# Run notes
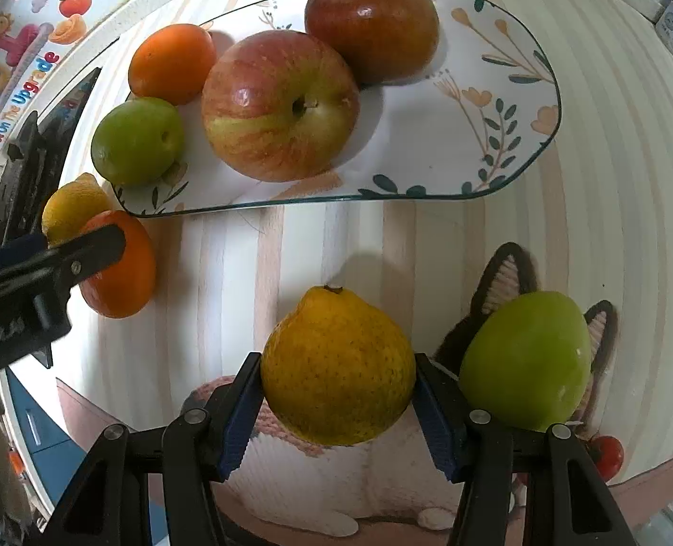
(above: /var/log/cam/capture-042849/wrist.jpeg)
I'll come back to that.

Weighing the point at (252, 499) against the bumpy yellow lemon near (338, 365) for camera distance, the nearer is the bumpy yellow lemon near (338, 365).
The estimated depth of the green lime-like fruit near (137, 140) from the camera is eleven centimetres.
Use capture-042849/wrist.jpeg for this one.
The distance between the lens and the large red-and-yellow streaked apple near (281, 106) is nine centimetres.
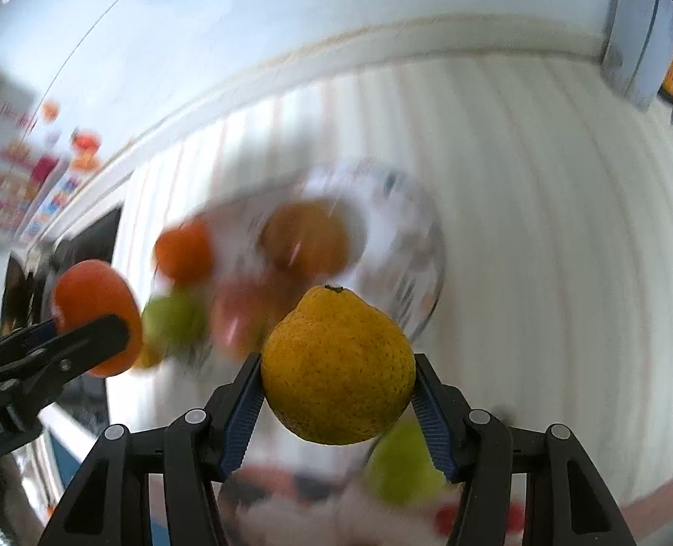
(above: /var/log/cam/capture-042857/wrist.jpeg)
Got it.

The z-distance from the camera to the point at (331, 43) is twenty-four centimetres.
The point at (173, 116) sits thirty-two centimetres from the camera.
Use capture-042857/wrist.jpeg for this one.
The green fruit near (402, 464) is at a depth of fourteen centimetres.
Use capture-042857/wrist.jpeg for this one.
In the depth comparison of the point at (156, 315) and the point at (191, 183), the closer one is the point at (156, 315).
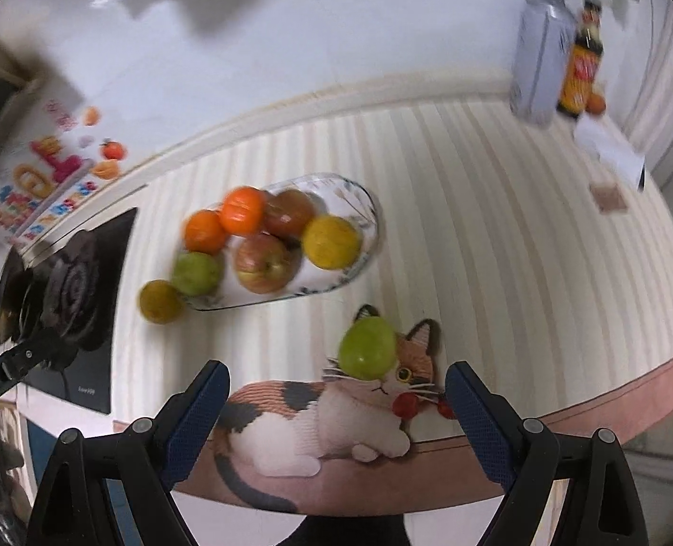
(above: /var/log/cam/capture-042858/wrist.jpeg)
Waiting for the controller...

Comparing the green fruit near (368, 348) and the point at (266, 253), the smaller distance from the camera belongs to the green fruit near (368, 348).
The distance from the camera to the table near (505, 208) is thirty-two centimetres.
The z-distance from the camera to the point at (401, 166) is thirty-seven centimetres.
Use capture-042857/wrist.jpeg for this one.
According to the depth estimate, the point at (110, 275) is eleven centimetres from the camera.
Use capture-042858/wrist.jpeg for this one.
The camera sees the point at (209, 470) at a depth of twenty-eight centimetres.
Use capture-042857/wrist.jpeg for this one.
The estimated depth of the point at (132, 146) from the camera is thirty-five centimetres.
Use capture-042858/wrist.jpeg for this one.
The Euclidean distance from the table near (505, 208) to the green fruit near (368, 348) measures twenty-four centimetres.
